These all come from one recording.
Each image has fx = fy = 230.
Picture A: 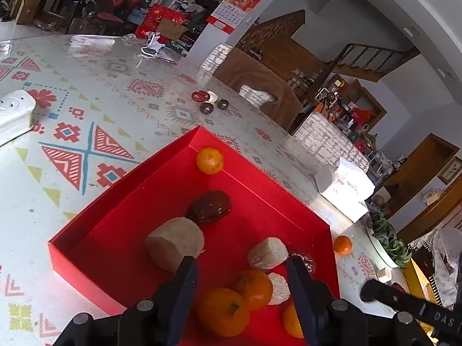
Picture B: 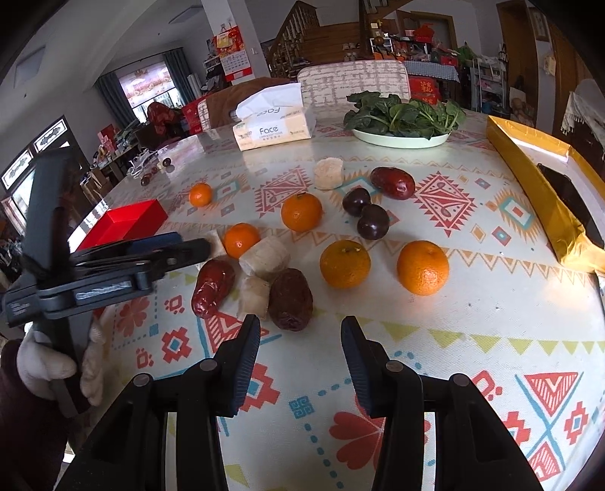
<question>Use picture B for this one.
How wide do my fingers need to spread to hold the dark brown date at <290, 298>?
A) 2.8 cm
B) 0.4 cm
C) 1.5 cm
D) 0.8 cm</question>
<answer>A</answer>
